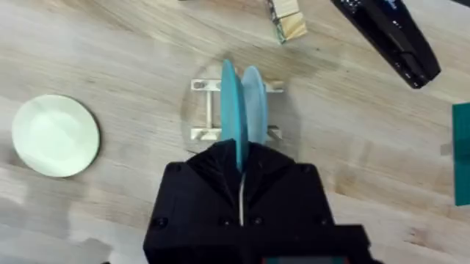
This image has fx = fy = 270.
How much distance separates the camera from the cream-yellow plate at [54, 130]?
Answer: Approx. 14.6 in.
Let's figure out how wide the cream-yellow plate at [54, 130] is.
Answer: Approx. 4.6 in.
